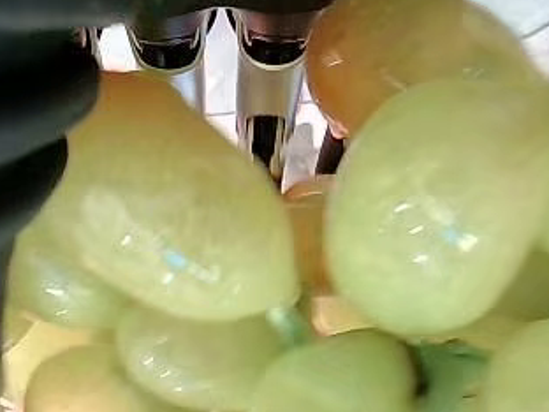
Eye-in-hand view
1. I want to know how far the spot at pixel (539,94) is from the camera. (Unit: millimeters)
79 millimeters.
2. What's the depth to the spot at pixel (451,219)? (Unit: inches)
2.8 inches.
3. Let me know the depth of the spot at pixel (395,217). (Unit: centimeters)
7.4 centimeters.
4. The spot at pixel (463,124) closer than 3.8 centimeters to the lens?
No.
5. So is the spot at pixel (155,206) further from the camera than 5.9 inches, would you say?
No.
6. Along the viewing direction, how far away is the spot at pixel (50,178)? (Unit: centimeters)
6.3 centimeters.
